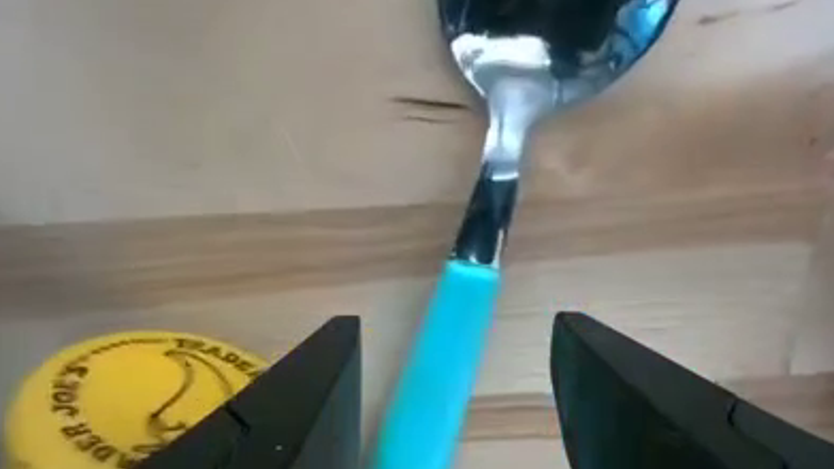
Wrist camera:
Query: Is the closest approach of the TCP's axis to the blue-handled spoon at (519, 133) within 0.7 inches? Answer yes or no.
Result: no
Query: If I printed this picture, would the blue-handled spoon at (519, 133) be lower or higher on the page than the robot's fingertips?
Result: In the picture, the blue-handled spoon at (519, 133) appears higher than the robot's fingertips.
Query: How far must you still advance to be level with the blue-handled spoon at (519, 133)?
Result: 2.7 centimetres from the fingertips.
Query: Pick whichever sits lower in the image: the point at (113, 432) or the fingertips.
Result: The point at (113, 432) is lower in the image.
